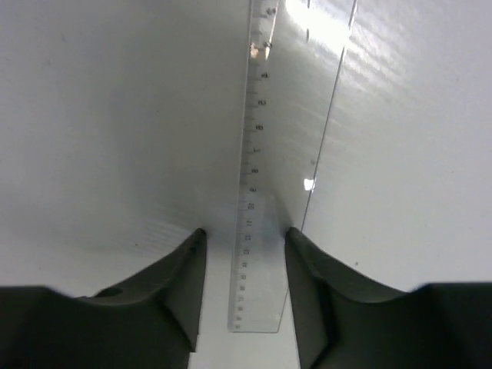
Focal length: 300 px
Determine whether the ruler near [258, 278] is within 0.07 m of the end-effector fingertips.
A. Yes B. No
A.
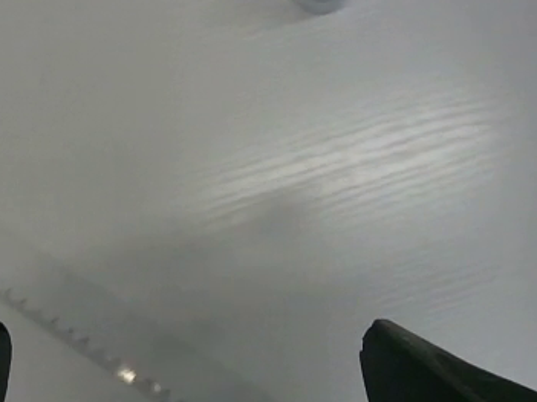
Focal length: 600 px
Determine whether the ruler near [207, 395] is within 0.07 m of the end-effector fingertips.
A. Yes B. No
B.
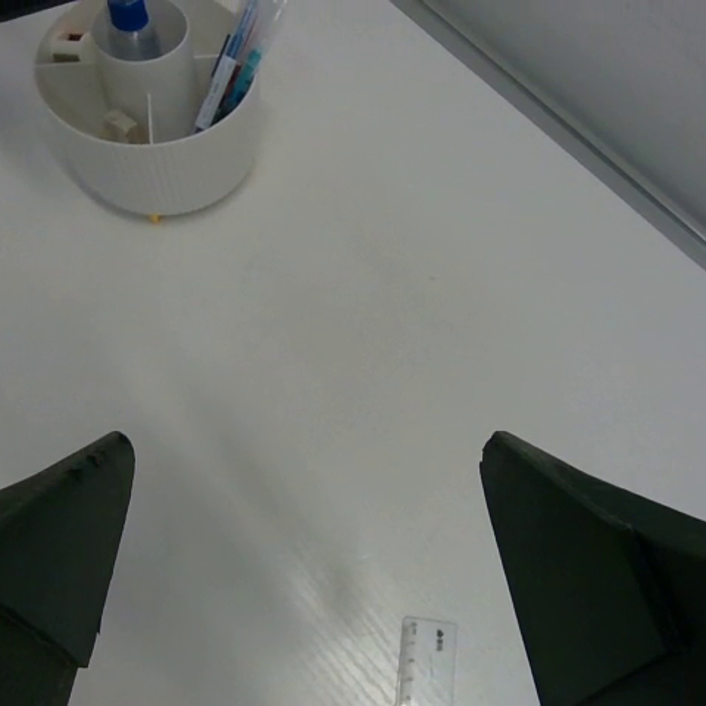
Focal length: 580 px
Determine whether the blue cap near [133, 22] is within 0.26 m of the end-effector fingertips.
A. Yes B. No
B.
